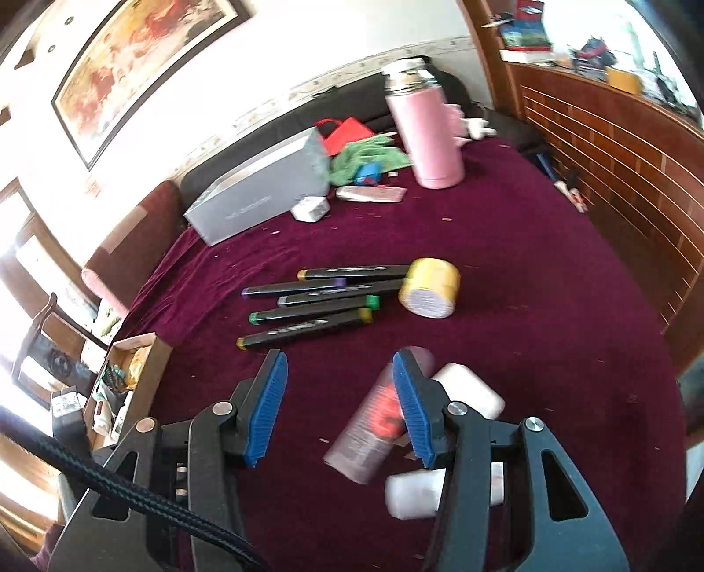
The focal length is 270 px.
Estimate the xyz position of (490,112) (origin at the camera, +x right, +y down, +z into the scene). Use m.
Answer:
(0.730, -0.846, 0.940)

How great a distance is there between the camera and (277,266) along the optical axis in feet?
1.216

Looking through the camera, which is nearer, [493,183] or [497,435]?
[497,435]

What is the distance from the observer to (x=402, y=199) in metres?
0.354

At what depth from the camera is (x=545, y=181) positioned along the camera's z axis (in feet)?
0.801

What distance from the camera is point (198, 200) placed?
0.527 metres

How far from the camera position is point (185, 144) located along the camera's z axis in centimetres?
146.3

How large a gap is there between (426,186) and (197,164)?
1.804 m

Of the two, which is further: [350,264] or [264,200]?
[264,200]

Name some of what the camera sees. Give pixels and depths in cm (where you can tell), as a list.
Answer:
- grey box (259, 193): 44.2 cm
- yellow jar (431, 287): 19.1 cm
- wooden panelling (615, 167)
- pink flask (424, 132): 27.9 cm

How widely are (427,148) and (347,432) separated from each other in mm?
323

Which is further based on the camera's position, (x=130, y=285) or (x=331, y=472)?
(x=130, y=285)

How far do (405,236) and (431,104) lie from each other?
0.540 feet

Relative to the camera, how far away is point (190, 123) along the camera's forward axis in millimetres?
1364

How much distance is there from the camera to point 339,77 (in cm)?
120.2

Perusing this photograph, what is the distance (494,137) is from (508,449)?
18.78 inches

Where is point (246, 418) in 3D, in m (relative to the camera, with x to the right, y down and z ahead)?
(-0.028, 0.040, 0.073)

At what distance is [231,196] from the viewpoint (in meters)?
0.446
